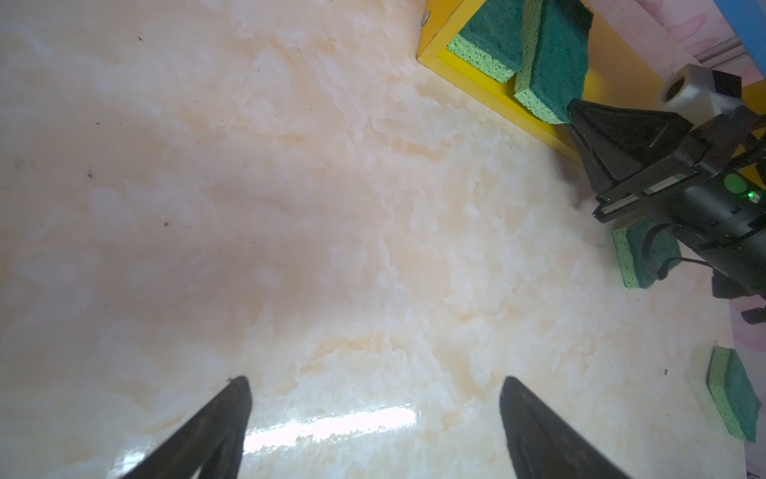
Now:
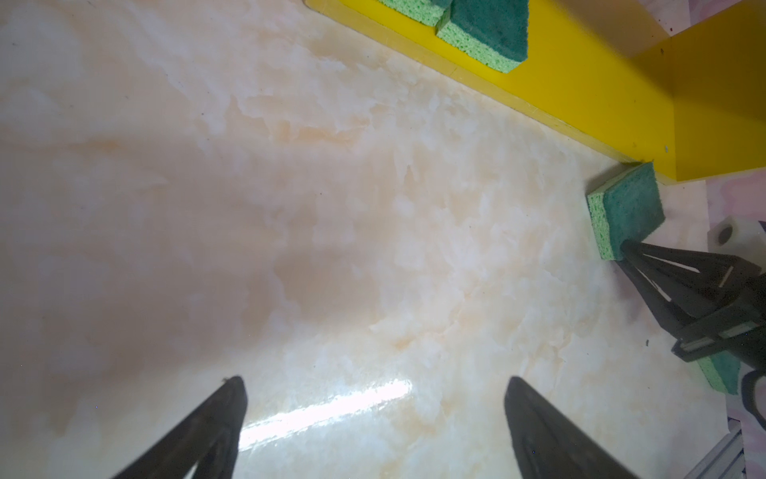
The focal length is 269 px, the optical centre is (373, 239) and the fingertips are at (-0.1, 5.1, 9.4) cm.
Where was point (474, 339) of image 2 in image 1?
[518, 328]
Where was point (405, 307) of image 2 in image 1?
[468, 289]
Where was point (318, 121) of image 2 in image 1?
[419, 140]
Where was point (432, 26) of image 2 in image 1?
[503, 82]
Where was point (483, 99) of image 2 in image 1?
[533, 140]
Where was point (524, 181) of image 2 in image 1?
[562, 208]
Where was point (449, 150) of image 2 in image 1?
[506, 174]
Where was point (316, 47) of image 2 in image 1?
[422, 89]
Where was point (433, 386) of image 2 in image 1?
[483, 360]
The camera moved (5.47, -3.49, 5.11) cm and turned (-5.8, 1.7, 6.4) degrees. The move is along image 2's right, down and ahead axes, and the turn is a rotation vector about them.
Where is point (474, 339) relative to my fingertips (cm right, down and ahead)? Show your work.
In image 1: (518, 328)
Lens distortion: small
Corrected for the turn = (518, 328) rotated by (5.8, -1.7, -6.4) degrees = (512, 282)
Parallax in y = 282 - 339 = -57 px
Pixels from centre = 282 - 239 = 43 px
Depth = (focal length · move down - pixels from centre · move ahead) / parallax = (269 · (-3.49) - 43 · 5.11) / (-57) = (-938.81 - 219.73) / (-57) = -1158.54 / (-57) = 20.3 cm
Right of the camera ≈ 7.7 cm
Down from the camera ≈ 7.1 cm
Offset = (right, down, depth) - fingertips = (7.7, 7.1, 20.3) - (-0.1, 5.1, 9.4) = (7.8, 2.0, 10.9) cm
Between the fingers? no
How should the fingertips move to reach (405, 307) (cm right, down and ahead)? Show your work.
In image 1: (468, 289)
Lens distortion: small
Corrected for the turn = (468, 289) rotated by (5.8, -1.7, -6.4) degrees = (461, 251)
Parallax in x = 461 - 405 = 56 px
Pixels from centre = 461 - 373 = 88 px
Depth = (focal length · move right - pixels from centre · move ahead) / parallax = (269 · 5.47 - 88 · 5.11) / 56 = (1471.43 - 449.68) / 56 = 1021.75 / 56 = 18.2 cm
Right of the camera ≈ 2.2 cm
Down from the camera ≈ 4.3 cm
Offset = (right, down, depth) - fingertips = (2.2, 4.3, 18.2) - (-0.1, 5.1, 9.4) = (2.3, -0.8, 8.8) cm
Between the fingers? no
